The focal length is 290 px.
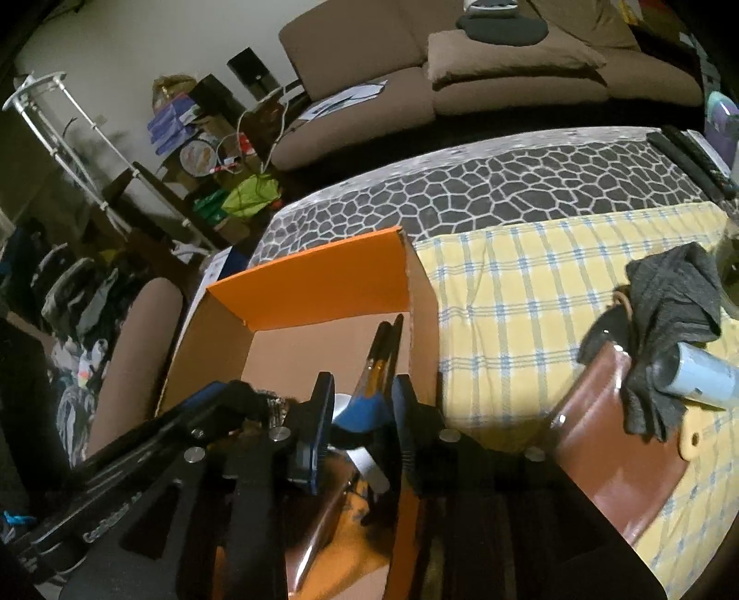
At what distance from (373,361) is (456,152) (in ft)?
1.137

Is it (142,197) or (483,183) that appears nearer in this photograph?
(483,183)

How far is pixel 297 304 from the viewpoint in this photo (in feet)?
0.940

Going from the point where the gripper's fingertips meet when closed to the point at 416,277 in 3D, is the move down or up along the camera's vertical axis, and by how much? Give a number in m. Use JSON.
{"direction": "up", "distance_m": 0.055}

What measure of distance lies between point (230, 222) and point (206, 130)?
1.837 ft

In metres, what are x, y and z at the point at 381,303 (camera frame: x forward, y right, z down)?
(0.259, 0.017, -0.003)

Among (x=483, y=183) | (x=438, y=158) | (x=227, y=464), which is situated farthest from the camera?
(x=438, y=158)

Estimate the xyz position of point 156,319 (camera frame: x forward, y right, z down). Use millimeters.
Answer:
(673, -606, 37)

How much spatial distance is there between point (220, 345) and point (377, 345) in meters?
0.190

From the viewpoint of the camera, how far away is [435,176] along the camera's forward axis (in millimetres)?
364

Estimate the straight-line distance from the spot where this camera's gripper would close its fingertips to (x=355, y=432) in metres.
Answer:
0.071

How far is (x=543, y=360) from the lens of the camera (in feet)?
0.604

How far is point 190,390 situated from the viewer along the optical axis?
25.7cm

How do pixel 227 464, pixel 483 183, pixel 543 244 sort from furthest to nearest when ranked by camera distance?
pixel 483 183 → pixel 543 244 → pixel 227 464

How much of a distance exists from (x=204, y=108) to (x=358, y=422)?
176.1cm

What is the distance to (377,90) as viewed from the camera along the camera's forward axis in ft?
2.519

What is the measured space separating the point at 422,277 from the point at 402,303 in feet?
0.184

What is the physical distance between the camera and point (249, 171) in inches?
41.49

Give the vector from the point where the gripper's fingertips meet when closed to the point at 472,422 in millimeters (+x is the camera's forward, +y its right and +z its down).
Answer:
(55, 78, 48)

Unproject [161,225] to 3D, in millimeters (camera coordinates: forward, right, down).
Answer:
(1254, -1127, -455)

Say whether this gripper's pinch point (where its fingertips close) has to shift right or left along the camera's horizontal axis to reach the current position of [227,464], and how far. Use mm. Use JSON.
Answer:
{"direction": "left", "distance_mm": 39}

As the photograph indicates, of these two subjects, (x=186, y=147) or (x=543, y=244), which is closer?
(x=543, y=244)

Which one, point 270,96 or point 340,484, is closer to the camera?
point 340,484

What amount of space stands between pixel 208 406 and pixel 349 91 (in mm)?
1231

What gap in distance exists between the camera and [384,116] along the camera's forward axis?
0.725 meters

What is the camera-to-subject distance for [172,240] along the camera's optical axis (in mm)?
1211

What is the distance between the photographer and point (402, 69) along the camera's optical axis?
3.120 ft
